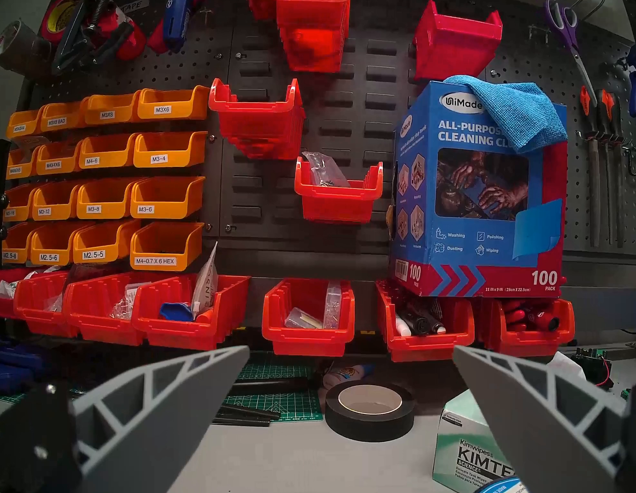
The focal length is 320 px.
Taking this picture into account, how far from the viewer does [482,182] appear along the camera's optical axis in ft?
1.065

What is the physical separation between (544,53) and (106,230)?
0.858 metres

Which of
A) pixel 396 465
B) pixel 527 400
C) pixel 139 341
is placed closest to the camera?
pixel 527 400

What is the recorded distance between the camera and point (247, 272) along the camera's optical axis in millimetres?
541

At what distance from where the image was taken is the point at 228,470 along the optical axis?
0.898 feet

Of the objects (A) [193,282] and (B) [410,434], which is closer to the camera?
(B) [410,434]

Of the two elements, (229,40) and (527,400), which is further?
(229,40)

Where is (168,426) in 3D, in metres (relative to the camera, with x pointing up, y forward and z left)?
(-0.044, 0.072, 0.037)

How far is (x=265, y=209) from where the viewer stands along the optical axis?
536 millimetres

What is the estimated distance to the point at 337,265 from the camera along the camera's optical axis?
1.743ft

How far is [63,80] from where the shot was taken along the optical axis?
1.845 feet

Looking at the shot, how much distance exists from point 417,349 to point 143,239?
436 mm

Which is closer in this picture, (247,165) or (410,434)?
(410,434)

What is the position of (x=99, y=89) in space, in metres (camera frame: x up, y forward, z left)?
(0.301, 0.554, 0.418)

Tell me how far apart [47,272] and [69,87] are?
0.380 meters

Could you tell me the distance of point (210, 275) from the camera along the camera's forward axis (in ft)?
1.351

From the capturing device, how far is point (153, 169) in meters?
0.526

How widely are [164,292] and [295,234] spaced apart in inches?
8.66

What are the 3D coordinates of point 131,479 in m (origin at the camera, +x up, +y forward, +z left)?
(-0.050, 0.058, 0.042)

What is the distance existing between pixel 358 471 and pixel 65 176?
2.106 ft

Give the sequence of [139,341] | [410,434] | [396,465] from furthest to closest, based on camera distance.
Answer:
[139,341], [410,434], [396,465]

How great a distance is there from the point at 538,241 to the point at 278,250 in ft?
1.257

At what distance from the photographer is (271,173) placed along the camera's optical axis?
21.07 inches
